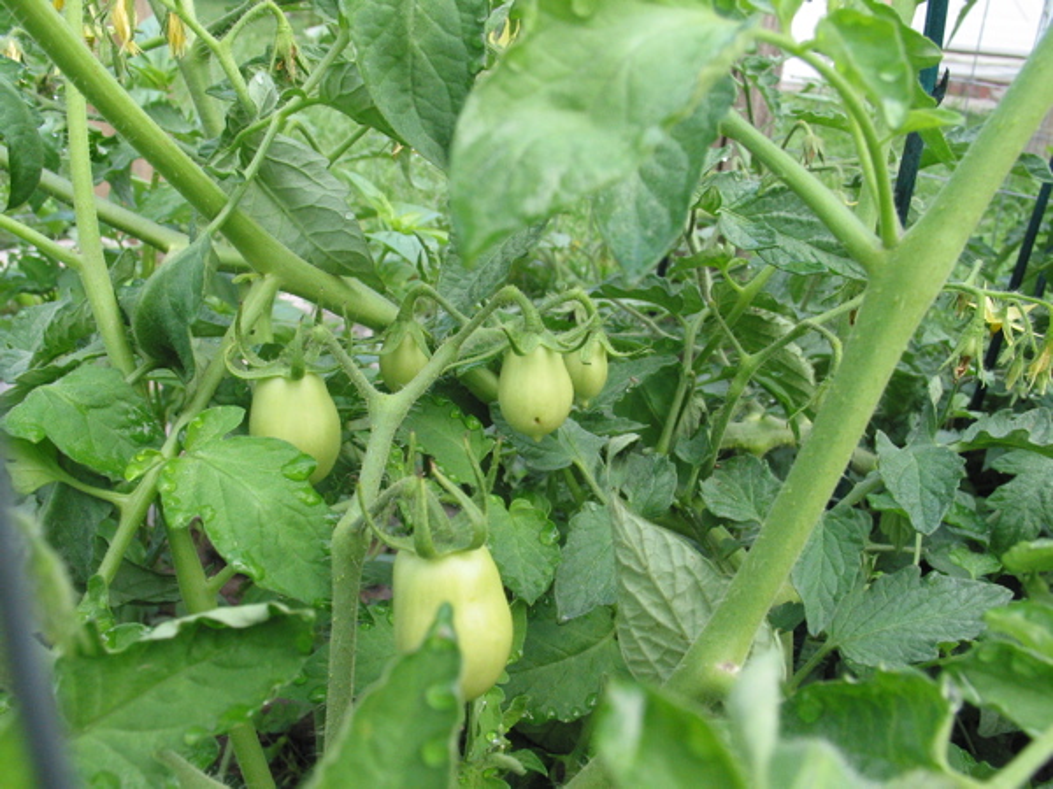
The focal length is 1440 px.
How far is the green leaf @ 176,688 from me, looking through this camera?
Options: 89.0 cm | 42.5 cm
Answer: 42.5 cm
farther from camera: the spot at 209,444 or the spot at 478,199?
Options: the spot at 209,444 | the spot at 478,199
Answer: the spot at 209,444
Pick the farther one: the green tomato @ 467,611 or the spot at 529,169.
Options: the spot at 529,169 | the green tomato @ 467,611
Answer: the green tomato @ 467,611
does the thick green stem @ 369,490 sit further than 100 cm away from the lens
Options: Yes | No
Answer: No
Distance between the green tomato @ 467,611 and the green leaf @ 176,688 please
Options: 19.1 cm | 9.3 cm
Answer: 9.3 cm
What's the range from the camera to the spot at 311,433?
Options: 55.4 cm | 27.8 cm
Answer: 55.4 cm
